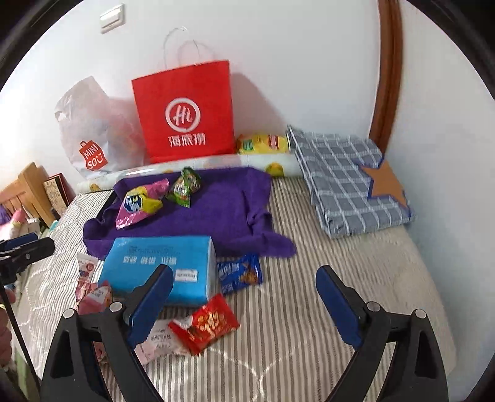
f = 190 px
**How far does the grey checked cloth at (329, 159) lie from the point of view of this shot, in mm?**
~408 mm

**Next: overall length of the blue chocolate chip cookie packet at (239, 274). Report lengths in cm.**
~5.8 cm

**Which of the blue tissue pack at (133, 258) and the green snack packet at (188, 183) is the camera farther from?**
the green snack packet

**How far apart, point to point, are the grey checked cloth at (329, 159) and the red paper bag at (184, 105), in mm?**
~354 mm

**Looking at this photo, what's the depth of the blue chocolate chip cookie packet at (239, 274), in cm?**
~24.5 cm

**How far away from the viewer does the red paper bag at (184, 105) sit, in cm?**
~35.4 cm

